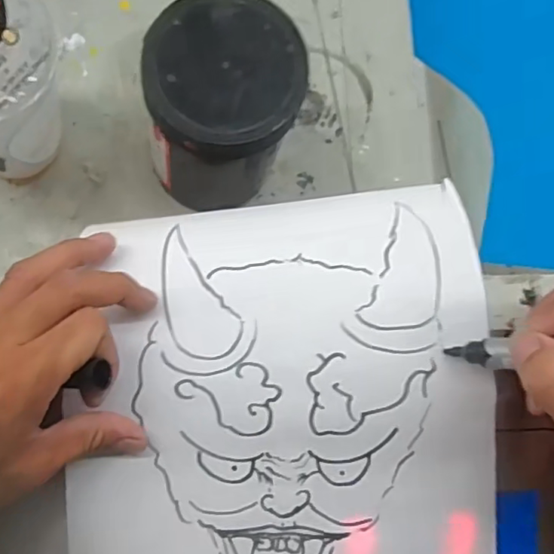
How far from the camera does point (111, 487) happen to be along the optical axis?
1.000 feet

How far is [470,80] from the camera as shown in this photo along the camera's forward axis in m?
0.907

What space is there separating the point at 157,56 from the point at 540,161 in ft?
2.309

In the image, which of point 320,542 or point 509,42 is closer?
point 320,542

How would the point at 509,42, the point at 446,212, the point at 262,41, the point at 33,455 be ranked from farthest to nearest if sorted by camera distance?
the point at 509,42
the point at 262,41
the point at 446,212
the point at 33,455

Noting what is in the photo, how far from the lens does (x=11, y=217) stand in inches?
19.96

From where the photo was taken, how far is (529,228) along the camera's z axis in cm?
97.5

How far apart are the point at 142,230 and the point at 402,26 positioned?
40.1 centimetres

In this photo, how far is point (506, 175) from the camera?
0.958 meters

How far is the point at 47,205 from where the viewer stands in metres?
0.515

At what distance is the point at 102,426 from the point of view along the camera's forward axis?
28.4 cm

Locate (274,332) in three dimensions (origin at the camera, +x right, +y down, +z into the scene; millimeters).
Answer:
(-3, 33, 332)

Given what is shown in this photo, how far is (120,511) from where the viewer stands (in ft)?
1.002

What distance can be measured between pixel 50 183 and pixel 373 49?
33.8 centimetres

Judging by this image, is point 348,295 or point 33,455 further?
point 348,295

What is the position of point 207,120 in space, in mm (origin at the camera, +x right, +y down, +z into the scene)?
(-51, -105, 407)

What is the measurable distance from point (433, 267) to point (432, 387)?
0.236 ft

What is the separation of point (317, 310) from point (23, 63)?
0.859 ft

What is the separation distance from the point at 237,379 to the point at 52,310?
11.1 cm

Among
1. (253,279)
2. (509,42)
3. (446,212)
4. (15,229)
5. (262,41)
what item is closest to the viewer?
(253,279)

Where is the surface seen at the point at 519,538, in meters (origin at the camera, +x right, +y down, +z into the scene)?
(0.143, 0.158, 0.350)

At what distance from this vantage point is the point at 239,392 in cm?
32.0

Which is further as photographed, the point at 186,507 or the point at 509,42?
the point at 509,42
